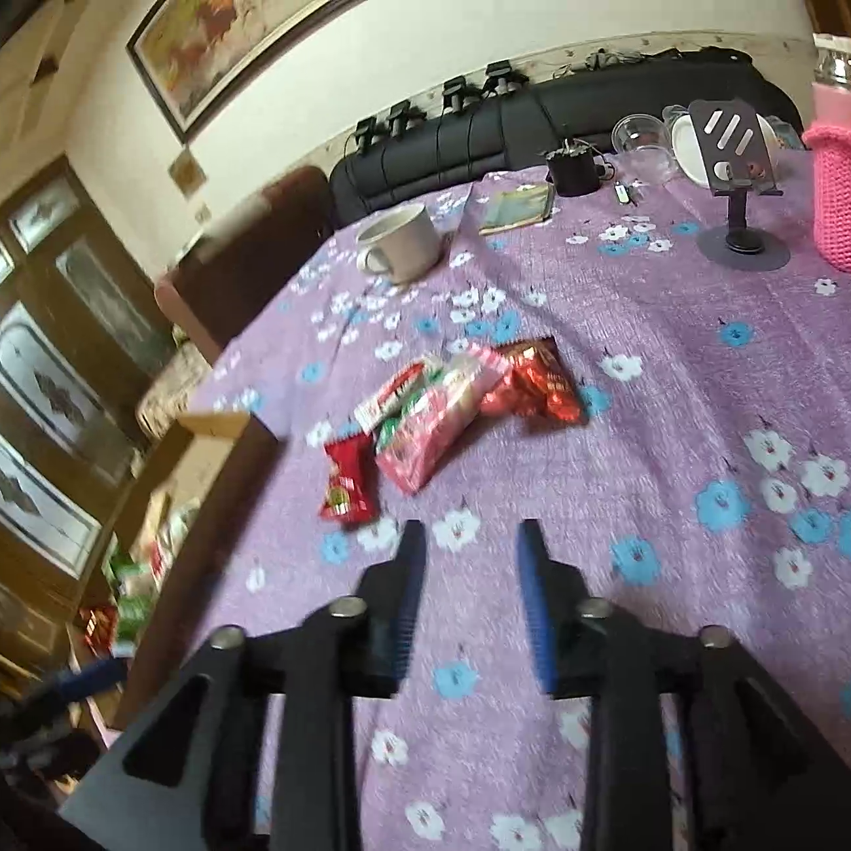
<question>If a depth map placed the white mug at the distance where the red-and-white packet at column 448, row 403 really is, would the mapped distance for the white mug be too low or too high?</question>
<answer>Too low</answer>
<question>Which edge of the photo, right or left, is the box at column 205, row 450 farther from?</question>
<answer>Right</answer>
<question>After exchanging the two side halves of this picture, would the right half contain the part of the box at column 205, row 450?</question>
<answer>Yes</answer>
